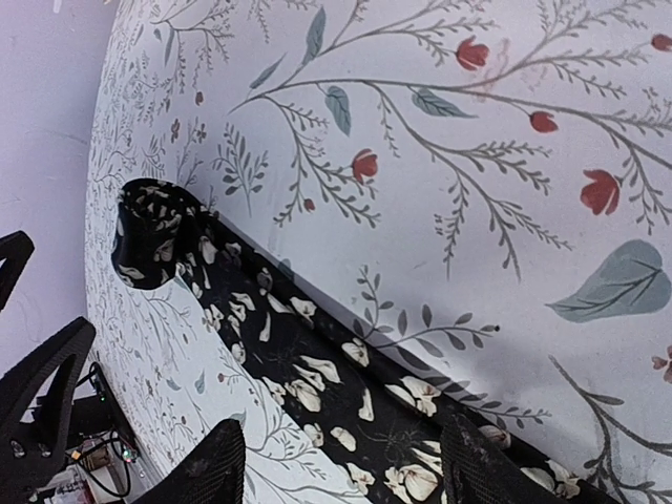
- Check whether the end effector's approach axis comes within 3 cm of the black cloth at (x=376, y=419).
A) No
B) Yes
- B
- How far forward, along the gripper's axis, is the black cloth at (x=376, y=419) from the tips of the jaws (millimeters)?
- 16 mm
